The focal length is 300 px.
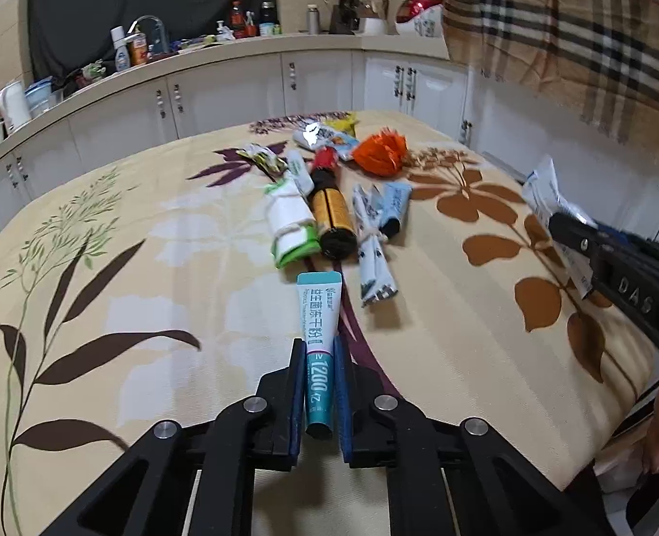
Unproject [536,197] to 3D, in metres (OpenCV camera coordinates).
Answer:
(0.145, -0.049, 0.163)

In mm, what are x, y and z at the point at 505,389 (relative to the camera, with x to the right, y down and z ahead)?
(85, 58, 114)

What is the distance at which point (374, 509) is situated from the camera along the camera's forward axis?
0.266 ft

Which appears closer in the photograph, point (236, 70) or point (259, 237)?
point (259, 237)

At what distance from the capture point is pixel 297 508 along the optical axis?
8.2 cm

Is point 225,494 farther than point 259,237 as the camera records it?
No

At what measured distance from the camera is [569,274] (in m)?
0.168

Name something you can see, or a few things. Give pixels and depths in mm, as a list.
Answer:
- cream floral tablecloth (134, 250): 193 mm
- green-and-white folded packet (291, 226): 167 mm
- crumpled orange plastic bag (380, 152): 242 mm
- teal-and-white toothpaste tube (315, 317): 132 mm

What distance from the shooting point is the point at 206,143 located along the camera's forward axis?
0.368m

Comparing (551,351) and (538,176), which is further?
(538,176)

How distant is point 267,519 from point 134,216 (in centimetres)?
26.7

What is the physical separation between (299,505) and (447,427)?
6.4cm

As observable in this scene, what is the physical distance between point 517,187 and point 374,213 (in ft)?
0.629

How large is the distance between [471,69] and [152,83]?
1.039 meters

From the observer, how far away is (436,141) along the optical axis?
345mm

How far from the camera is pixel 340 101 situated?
110.4 centimetres

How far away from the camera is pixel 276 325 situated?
0.147m

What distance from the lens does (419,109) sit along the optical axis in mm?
831
